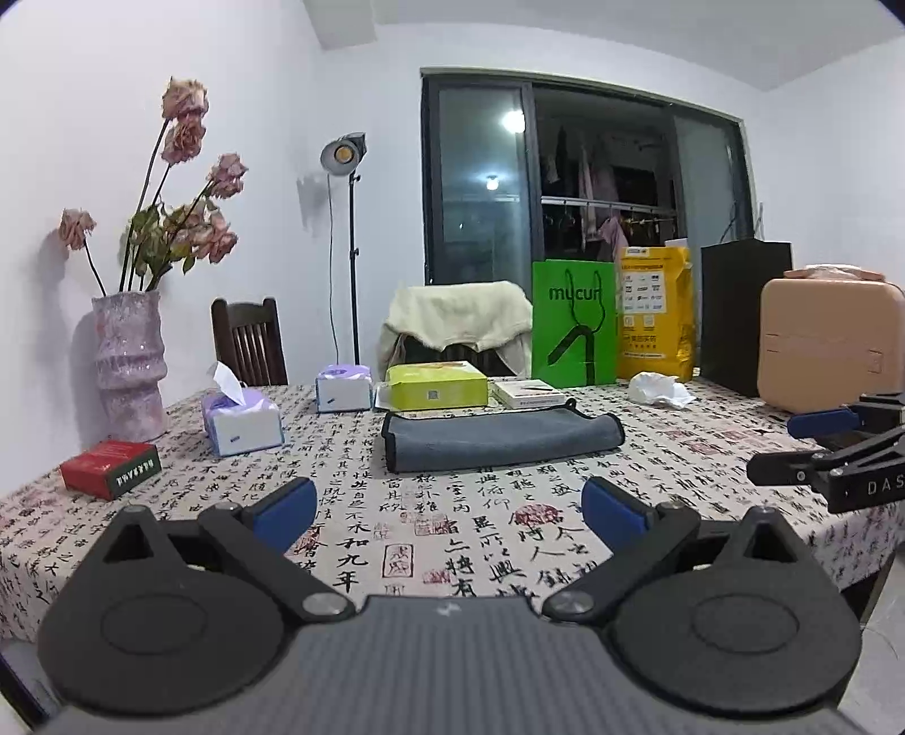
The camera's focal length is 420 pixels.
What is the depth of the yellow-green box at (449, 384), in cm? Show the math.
Physical size ≈ 16.8 cm
Edge pixels: (389, 388), (487, 383)
Apparent size = √((487 - 389)² + (388 - 383)²) = 98 px
Depth = focal length × physical size / apparent size = 420 × 16.8 / 98 = 72.0 cm
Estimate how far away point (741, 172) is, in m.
2.25
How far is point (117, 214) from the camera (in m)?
0.55
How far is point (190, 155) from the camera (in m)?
0.45
